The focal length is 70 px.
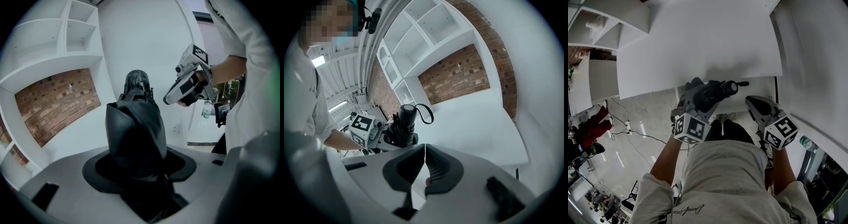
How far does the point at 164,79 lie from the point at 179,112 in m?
0.401

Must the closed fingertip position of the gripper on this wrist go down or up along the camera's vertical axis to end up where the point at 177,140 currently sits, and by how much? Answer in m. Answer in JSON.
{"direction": "down", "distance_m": 0.118}

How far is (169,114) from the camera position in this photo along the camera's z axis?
764 mm

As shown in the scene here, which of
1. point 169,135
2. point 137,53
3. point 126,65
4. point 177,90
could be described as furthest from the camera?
point 126,65

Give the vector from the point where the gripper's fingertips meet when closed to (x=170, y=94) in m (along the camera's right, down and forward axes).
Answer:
(0.065, -0.093, 0.036)

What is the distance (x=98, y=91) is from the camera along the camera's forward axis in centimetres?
62.1

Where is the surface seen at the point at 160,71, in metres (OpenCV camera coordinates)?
(0.209, -0.417, 0.609)

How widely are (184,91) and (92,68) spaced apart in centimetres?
78.1

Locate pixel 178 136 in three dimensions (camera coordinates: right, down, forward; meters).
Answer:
(0.237, 0.157, 0.365)

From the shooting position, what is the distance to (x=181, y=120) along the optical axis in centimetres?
34.7

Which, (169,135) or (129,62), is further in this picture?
(129,62)

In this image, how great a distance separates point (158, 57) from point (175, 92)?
65.6 cm

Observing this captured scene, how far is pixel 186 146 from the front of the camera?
0.683ft

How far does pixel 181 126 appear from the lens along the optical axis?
12.71 inches

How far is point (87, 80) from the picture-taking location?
0.577 metres

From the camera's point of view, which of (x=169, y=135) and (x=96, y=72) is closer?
(x=169, y=135)

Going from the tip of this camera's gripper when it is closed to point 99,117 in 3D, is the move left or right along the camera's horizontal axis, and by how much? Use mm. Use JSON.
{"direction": "left", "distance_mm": 415}

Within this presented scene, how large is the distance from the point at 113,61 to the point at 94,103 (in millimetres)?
618

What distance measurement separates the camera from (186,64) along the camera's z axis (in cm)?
14.9

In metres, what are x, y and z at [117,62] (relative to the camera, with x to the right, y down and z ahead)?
(-0.293, -0.645, 0.730)

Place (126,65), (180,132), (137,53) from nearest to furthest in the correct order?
(180,132)
(137,53)
(126,65)

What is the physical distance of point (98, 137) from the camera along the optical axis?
13.76 inches

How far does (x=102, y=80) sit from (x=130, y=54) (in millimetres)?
462

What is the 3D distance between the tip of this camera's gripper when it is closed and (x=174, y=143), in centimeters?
31.7

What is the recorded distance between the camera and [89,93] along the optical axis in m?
0.614

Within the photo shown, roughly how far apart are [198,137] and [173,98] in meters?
0.937

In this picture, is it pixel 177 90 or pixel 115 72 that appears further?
pixel 115 72
